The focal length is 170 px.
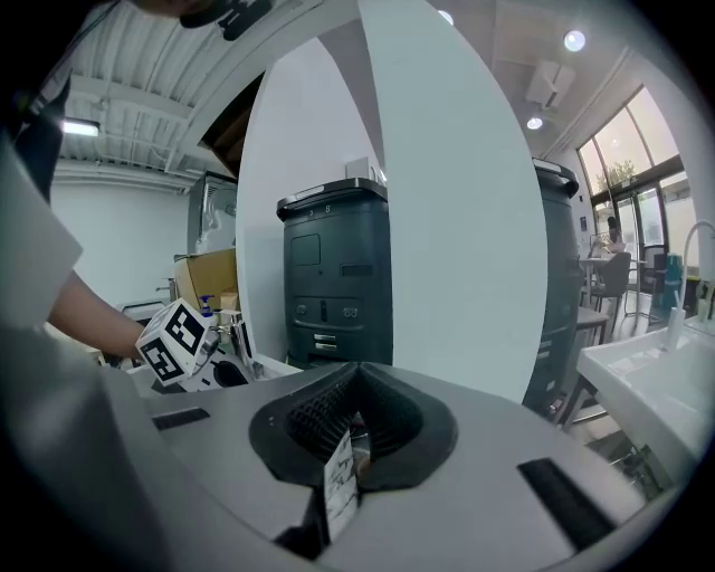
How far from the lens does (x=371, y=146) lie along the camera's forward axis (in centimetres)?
260.1

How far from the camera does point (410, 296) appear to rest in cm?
22.0

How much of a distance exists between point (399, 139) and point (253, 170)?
3.018 ft

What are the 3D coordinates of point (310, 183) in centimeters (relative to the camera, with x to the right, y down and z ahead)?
(-37.4, -75.9, 117.9)

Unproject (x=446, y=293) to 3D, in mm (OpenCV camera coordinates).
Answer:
(112, 15, 201)

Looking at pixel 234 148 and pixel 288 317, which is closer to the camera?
pixel 288 317

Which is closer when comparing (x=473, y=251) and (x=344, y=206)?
(x=473, y=251)

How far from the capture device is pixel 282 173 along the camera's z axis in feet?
3.03

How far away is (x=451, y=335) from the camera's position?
20.2 centimetres

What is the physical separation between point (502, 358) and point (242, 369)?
1.303ft

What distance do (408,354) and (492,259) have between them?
0.17 m

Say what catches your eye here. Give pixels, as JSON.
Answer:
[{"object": "small white label", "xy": [339, 483]}]

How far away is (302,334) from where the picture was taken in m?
0.73

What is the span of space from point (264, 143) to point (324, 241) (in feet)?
2.65

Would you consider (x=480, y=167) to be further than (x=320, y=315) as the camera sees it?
No

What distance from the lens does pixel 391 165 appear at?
211 millimetres

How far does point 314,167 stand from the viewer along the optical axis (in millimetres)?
1217

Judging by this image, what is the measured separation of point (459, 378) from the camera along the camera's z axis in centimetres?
20.0
